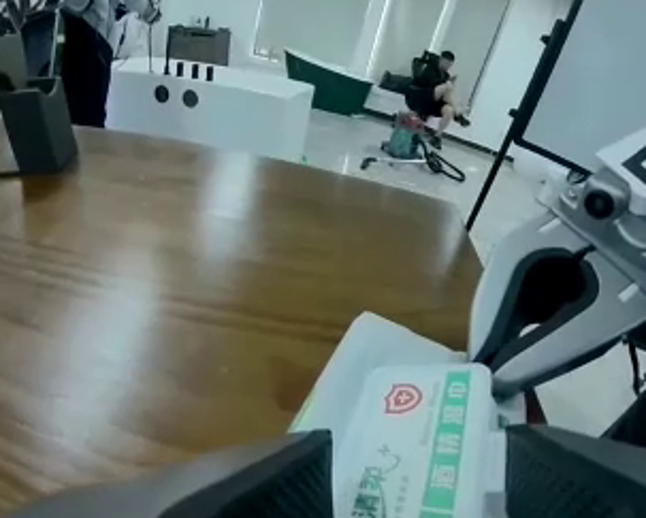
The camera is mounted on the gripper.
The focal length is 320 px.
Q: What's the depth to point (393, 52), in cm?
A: Approximately 378.7 cm
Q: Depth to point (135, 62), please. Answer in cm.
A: Approximately 194.6 cm
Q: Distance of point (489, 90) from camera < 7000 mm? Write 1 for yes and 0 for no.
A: 1
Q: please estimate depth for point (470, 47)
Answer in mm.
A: Approximately 3438 mm
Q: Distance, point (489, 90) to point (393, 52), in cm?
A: Approximately 138.1 cm
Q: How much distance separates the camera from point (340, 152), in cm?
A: Approximately 297.6 cm
